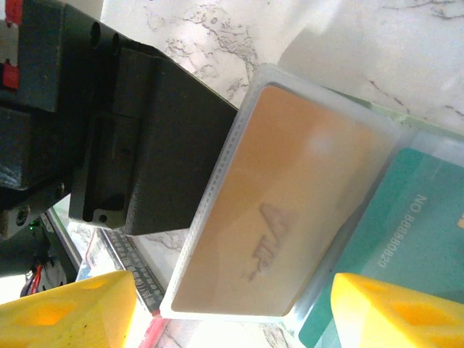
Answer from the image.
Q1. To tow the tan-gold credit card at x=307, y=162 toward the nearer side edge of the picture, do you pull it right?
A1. yes

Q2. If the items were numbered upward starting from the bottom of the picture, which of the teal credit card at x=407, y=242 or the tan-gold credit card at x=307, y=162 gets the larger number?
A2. the tan-gold credit card

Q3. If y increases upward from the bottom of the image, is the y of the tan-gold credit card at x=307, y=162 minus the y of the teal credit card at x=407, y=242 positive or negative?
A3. positive

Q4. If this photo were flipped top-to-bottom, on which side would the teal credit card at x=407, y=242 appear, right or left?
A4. right

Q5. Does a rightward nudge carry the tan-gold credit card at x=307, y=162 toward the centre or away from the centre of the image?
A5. away from the centre

